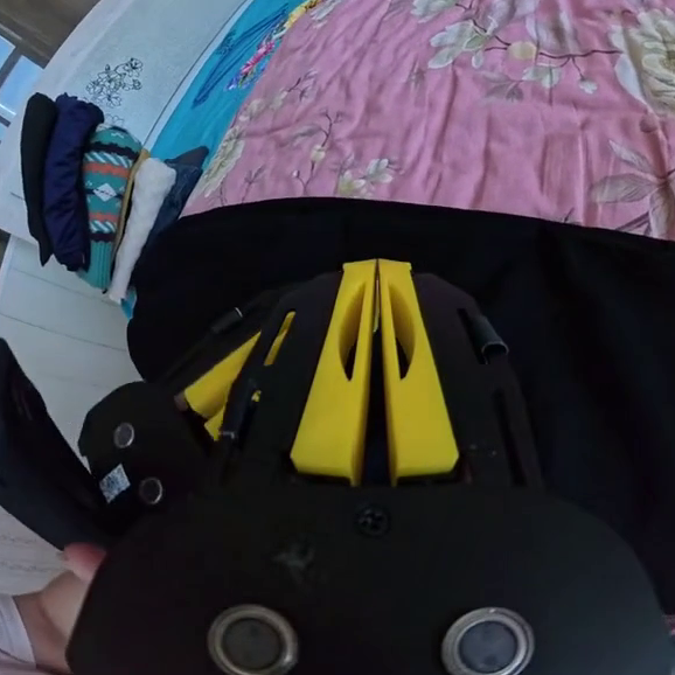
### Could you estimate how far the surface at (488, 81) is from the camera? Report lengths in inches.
Estimated at 11.3 in.

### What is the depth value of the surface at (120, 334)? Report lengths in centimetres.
The camera is 136.1 cm from the surface at (120, 334).

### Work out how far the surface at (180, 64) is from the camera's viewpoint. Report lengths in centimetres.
Somewhere near 95.3 cm.

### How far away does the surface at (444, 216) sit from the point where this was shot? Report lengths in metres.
Roughly 0.290 m from the viewpoint.

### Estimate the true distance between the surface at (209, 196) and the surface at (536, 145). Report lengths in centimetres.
Around 61.1 cm.

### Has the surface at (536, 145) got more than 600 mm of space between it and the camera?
Nope

